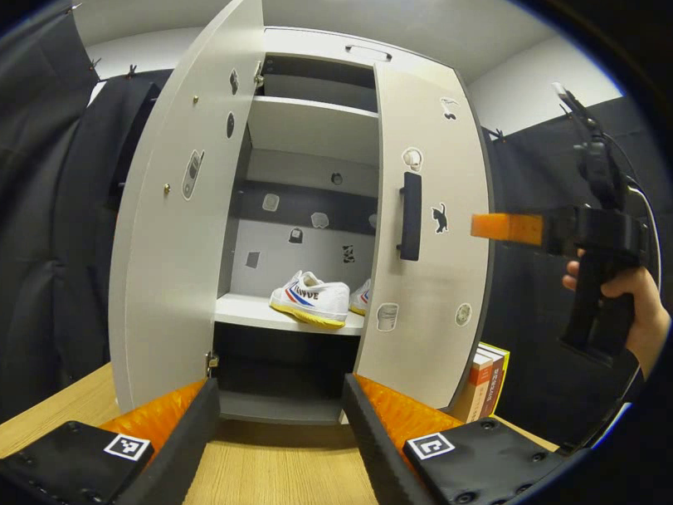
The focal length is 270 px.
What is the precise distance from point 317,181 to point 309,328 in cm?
47.2

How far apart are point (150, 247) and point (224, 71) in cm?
24.6

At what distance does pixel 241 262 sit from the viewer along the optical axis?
2.153ft

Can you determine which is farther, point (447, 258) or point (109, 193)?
point (109, 193)

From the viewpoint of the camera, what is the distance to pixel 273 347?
2.286 feet

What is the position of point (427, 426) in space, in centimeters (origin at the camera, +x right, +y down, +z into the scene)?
(4.4, 8.1, 8.5)

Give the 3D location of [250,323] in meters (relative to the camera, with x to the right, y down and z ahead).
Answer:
(-0.131, 0.127, 0.384)

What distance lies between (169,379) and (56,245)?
0.822 meters

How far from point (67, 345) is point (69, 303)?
182 millimetres

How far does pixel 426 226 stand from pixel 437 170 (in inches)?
4.71

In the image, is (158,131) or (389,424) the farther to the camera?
(158,131)

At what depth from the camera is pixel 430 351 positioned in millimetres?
407

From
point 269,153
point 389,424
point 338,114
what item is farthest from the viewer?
point 269,153

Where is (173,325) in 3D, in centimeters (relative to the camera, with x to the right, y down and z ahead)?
(-14.6, 7.7, 20.1)

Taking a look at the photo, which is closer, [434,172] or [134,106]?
[434,172]

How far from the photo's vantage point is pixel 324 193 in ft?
2.337

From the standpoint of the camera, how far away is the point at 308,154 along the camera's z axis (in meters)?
0.689

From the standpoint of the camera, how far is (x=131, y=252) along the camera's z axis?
0.122 metres

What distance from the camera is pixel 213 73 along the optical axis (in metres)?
0.188

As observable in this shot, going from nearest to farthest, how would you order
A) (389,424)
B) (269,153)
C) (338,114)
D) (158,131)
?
(389,424) < (158,131) < (338,114) < (269,153)

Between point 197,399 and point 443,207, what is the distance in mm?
439

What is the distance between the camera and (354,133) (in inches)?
22.04

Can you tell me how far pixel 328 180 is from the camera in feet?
2.349
